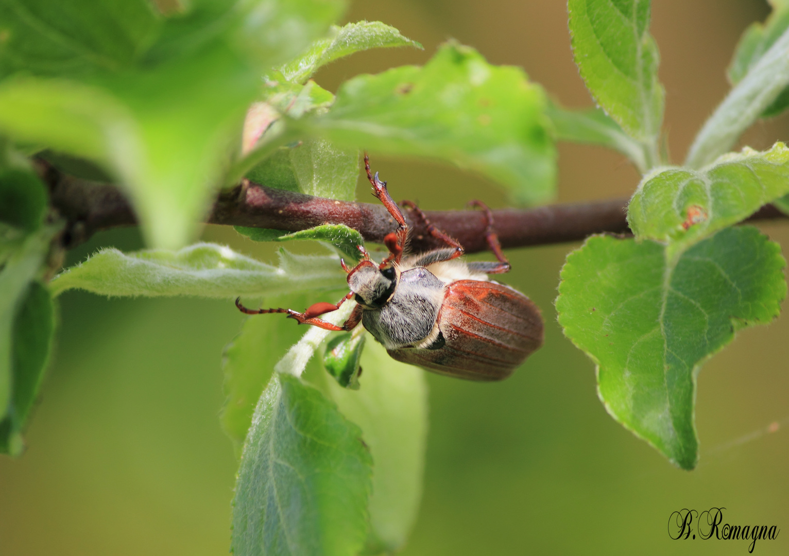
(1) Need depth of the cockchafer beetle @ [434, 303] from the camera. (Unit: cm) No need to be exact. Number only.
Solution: 7
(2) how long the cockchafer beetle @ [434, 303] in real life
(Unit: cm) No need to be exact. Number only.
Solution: 3
